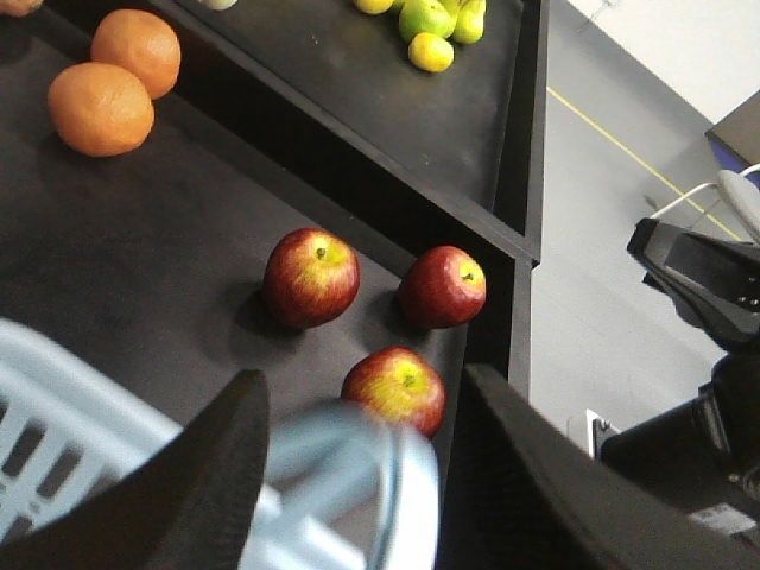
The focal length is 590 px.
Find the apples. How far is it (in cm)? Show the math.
Position in the image: (311, 277)
Endpoints: (281, 323), (338, 238)
Span in pixels = sqrt((338 - 281)**2 + (323 - 238)**2) = 102 px
Real span ~ 8.2 cm
Distance from the camera = focal length * real span / span in pixels = 590 * 8.2 / 102 = 47.4 cm
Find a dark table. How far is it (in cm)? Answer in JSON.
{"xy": [178, 214], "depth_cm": 51.3}
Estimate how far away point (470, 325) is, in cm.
61.7
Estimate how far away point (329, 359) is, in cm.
50.2
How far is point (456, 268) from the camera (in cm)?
53.6
